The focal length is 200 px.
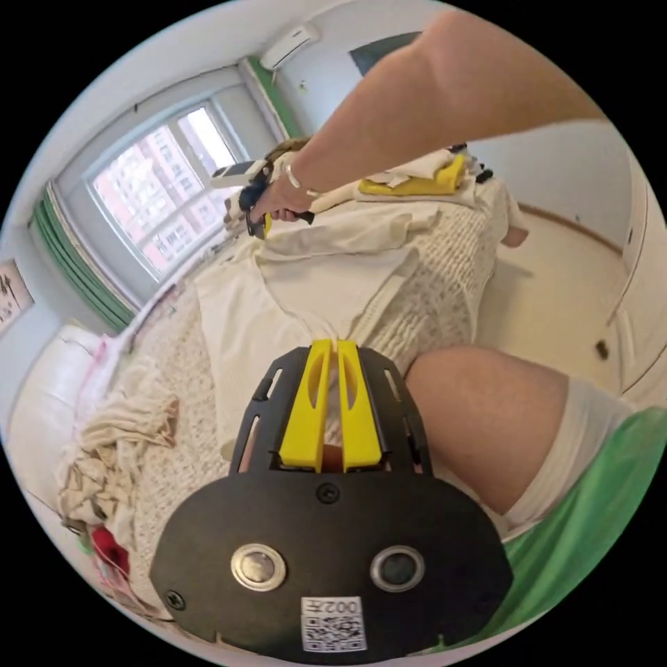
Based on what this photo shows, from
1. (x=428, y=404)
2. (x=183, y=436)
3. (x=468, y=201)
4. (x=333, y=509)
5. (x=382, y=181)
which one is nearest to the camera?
(x=333, y=509)

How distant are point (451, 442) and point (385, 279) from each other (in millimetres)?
226

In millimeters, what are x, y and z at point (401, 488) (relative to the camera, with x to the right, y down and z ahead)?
(19, 43, 46)

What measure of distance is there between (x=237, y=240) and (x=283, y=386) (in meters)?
1.19

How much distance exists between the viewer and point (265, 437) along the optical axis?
2.57 inches

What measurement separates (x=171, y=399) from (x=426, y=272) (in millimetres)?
554

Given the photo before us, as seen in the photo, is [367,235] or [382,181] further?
[382,181]

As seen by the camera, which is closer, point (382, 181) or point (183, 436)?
point (183, 436)

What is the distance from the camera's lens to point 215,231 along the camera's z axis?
6.887 ft

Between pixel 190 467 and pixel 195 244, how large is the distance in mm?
2863

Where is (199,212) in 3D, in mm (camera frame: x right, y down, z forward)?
(-1927, -1786, 1985)

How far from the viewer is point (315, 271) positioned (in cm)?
36.2

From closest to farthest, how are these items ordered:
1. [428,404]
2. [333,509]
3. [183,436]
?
[333,509]
[428,404]
[183,436]

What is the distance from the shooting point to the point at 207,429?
0.26 meters

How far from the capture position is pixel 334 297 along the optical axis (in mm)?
298

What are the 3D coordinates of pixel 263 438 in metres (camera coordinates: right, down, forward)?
(-0.027, 0.036, 0.065)

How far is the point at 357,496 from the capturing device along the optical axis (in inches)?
1.76

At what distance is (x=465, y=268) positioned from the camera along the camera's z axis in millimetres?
311

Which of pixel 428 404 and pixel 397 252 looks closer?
pixel 428 404

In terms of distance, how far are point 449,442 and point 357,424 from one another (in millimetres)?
180

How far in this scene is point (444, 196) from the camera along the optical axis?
389mm

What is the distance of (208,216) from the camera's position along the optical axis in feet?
6.91

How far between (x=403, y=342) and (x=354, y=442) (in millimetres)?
217
